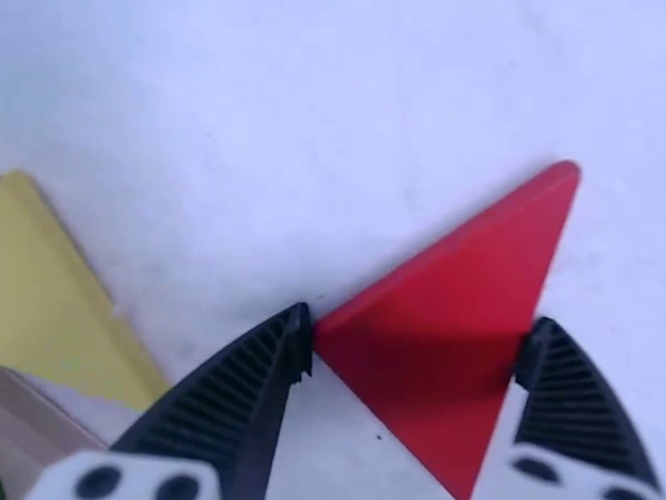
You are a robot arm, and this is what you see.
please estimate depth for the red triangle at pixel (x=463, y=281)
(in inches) 4.3
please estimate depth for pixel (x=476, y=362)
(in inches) 4.6
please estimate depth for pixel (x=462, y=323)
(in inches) 4.5
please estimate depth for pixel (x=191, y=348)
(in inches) 5.0
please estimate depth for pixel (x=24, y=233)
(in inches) 4.3
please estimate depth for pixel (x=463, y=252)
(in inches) 4.2
